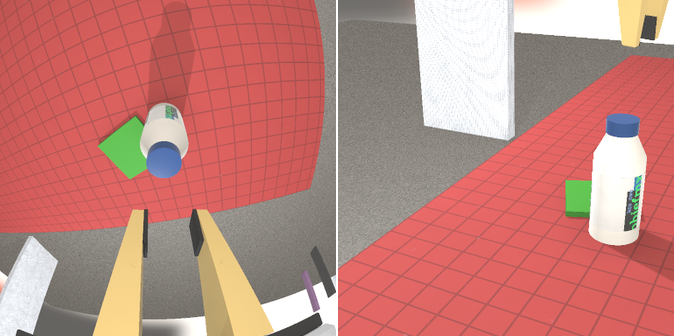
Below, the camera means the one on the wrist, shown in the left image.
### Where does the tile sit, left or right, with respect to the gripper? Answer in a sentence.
Pretty sure it's left.

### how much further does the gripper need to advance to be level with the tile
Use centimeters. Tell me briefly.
Looks like 18.9 cm.

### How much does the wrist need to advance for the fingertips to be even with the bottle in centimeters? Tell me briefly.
Roughly 8.6 cm.

